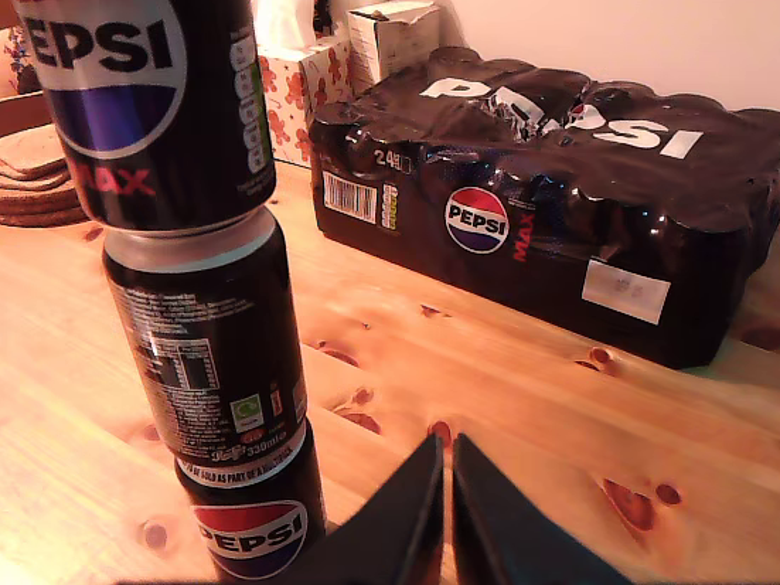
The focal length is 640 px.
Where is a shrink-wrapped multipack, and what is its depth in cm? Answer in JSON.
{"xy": [569, 189], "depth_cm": 47.7}
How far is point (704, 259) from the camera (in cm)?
43.9
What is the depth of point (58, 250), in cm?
62.2
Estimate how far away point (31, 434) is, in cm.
44.2
